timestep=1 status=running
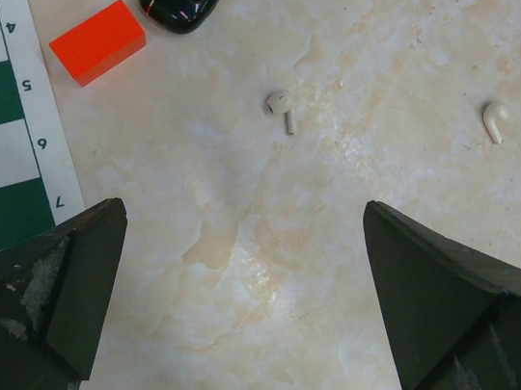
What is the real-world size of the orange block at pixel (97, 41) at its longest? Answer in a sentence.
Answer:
Along its longest axis, the orange block at pixel (97, 41) measures 5.0 cm.
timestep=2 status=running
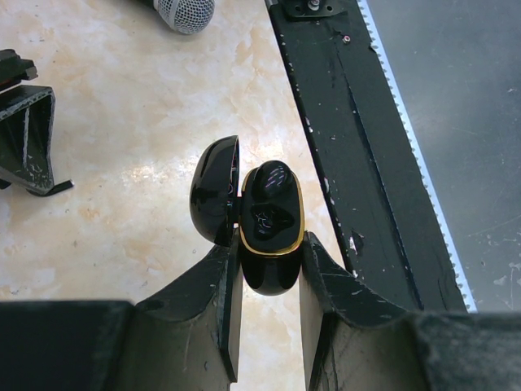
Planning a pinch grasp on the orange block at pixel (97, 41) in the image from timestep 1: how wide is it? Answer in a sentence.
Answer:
To grasp the orange block at pixel (97, 41) in the image from timestep 1, the gripper must open about 3.0 cm.
